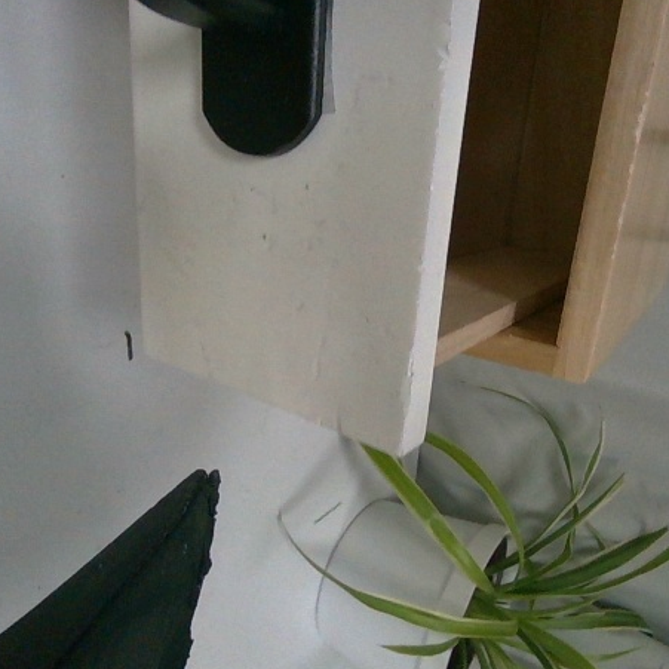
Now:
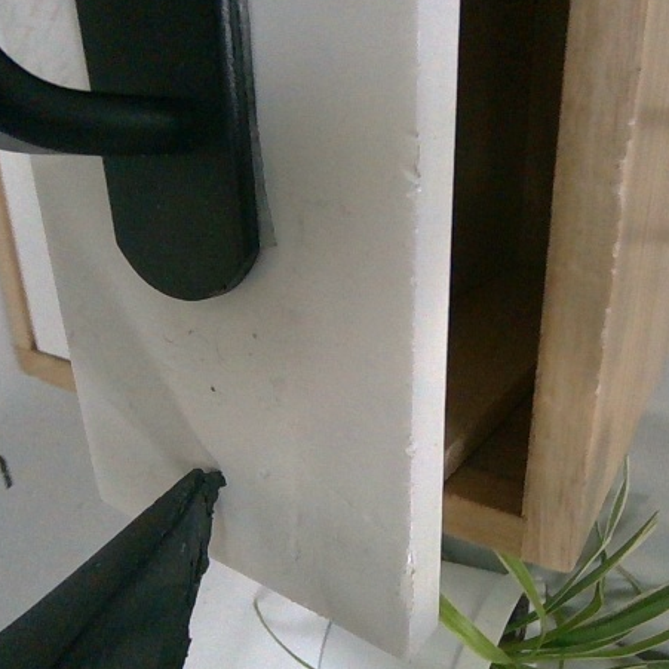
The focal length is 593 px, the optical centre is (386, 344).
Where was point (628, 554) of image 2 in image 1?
[596, 510]
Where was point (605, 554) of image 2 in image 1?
[577, 508]
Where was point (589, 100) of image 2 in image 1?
[624, 81]
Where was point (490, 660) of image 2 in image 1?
[475, 584]
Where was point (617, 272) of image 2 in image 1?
[630, 184]
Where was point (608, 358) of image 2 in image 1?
[620, 241]
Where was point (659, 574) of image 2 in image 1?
[621, 530]
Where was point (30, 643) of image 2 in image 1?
on the gripper
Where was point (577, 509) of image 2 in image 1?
[593, 337]
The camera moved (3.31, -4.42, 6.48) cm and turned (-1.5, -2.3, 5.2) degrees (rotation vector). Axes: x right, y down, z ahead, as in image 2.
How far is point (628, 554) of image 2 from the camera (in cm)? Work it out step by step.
Match in image 1: (596, 510)
Lens distortion: small
Without the rotation = (596, 510) rotated by (1.5, 2.3, -5.2) degrees = (635, 475)
Parallax in y = 475 - 554 = -79 px
Pixels from centre = 475 - 344 = 131 px
Depth = (focal length · move down - pixels from centre · move ahead) / parallax = (593 · (-4.42) - 131 · 6.48) / (-79) = (-2621.06 - 848.88) / (-79) = -3469.94 / (-79) = 43.9 cm
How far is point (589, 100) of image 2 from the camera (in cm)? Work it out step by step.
Match in image 1: (624, 81)
Lens distortion: small
Without the rotation = (624, 81) rotated by (1.5, 2.3, -5.2) degrees = (629, 35)
Parallax in y = 35 - 100 = -65 px
Pixels from centre = 35 - 344 = -309 px
Depth = (focal length · move down - pixels from centre · move ahead) / parallax = (593 · (-4.42) - (-309) · 6.48) / (-65) = (-2621.06 - (-2002.32)) / (-65) = -618.74 / (-65) = 9.5 cm
